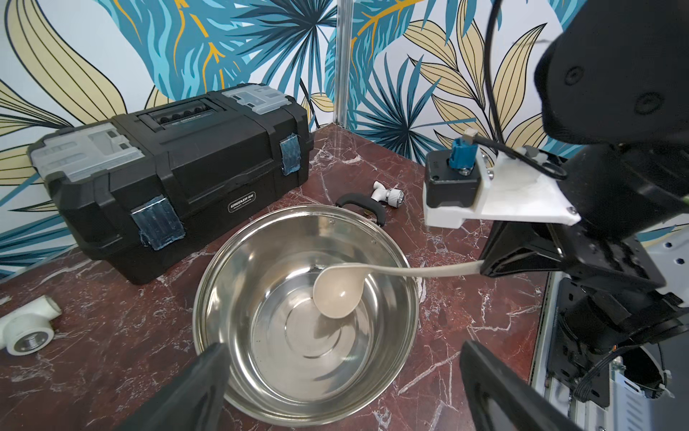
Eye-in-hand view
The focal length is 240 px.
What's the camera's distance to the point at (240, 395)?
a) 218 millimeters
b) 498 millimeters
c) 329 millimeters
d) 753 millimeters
a
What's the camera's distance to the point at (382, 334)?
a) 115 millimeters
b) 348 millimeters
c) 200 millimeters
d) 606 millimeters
b
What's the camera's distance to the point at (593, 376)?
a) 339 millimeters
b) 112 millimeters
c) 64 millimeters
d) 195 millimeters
a
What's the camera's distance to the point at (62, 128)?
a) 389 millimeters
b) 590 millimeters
a
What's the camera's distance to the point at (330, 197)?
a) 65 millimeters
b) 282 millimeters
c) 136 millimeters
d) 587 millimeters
d
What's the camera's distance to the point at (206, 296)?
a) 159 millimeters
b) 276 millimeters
b
